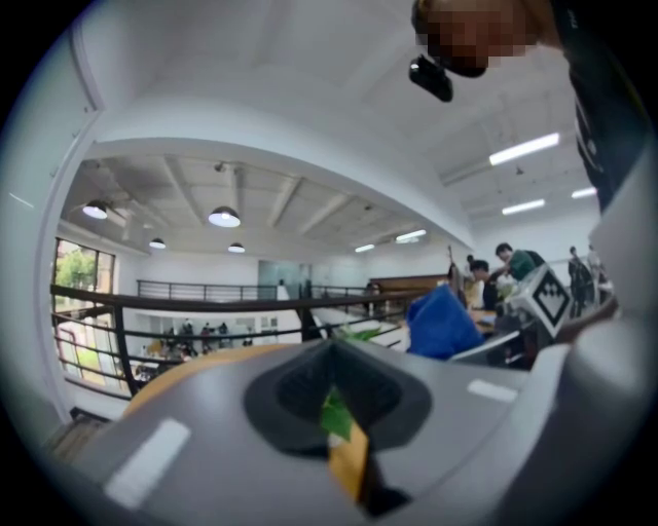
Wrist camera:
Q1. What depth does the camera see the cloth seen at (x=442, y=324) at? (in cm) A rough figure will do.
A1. 15 centimetres

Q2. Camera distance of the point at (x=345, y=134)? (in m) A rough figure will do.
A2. 1.53 metres

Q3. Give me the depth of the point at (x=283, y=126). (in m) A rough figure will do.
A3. 1.13 metres

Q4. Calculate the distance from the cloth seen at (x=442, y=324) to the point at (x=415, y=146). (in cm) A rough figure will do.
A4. 342 centimetres

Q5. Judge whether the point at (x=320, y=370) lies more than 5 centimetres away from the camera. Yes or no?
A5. Yes

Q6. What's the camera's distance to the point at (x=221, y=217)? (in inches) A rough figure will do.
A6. 84 inches

